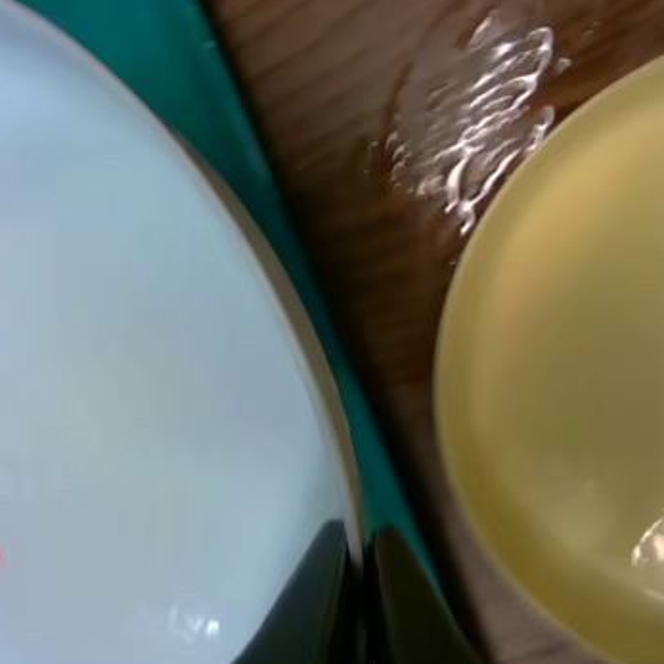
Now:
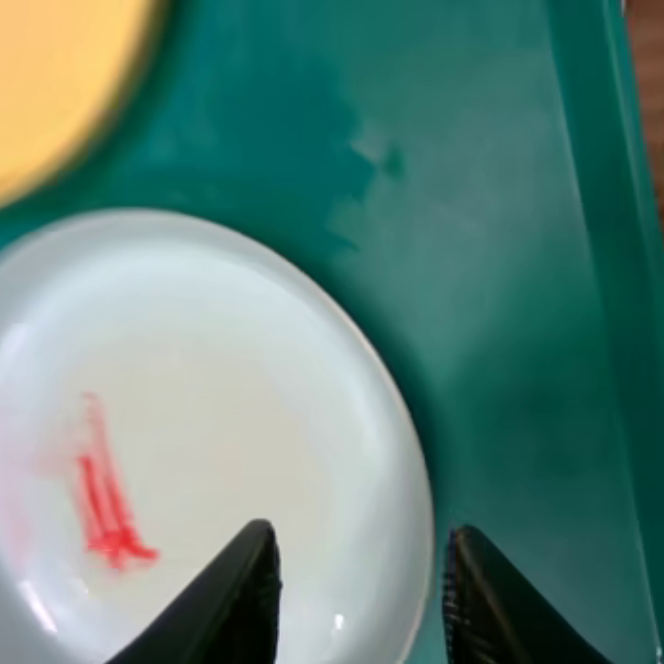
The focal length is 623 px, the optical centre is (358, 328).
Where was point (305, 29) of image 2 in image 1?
hidden
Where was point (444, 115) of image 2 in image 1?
hidden
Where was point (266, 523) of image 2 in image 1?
on the gripper
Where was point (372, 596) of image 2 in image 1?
out of view
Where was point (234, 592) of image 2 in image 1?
on the gripper
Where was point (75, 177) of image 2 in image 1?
out of view
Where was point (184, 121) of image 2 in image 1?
out of view
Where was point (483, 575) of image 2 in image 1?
on the gripper
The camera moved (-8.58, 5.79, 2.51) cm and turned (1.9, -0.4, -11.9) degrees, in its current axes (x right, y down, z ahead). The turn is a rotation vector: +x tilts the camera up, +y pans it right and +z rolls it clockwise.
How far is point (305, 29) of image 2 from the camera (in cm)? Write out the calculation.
Same point in image 1: hidden, so can't triangulate
Estimated depth ≈ 19.3 cm
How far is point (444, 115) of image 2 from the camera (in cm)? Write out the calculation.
Same point in image 1: hidden, so can't triangulate
Estimated depth ≈ 18.4 cm
